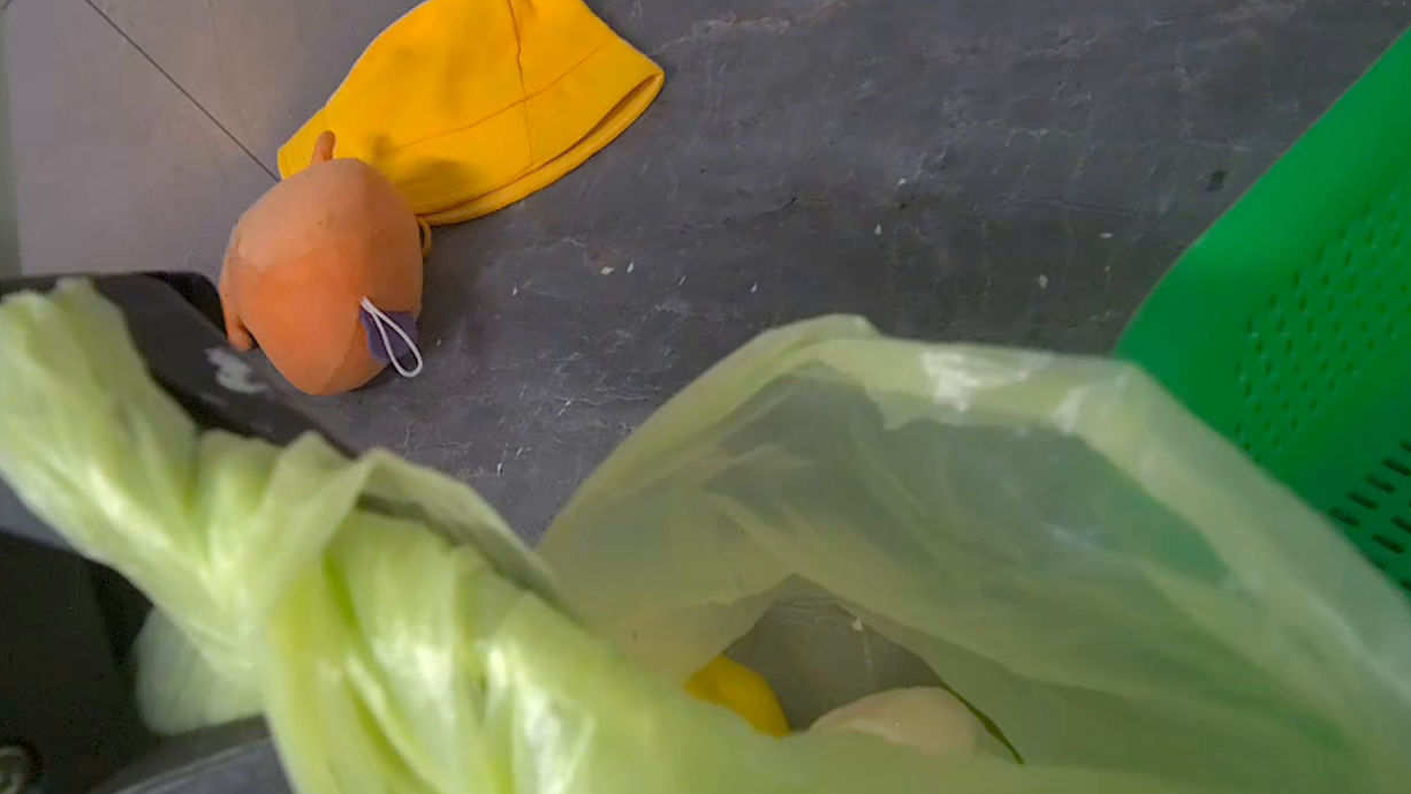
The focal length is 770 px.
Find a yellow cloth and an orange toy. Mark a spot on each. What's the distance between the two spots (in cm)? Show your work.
Yellow cloth: at (492, 90), depth ≈ 47.5 cm
Orange toy: at (324, 249), depth ≈ 38.0 cm
Offset in the image plane ≈ 13.6 cm
Depth offset = 47.5 - 38.0 = 9.5 cm
Distance = √(offset in the image plane² + depth offset²) = √(13.6² + 9.5²) = 16.6 cm
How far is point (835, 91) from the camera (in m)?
0.380
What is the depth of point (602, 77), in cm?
44.6
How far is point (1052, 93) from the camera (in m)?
0.328
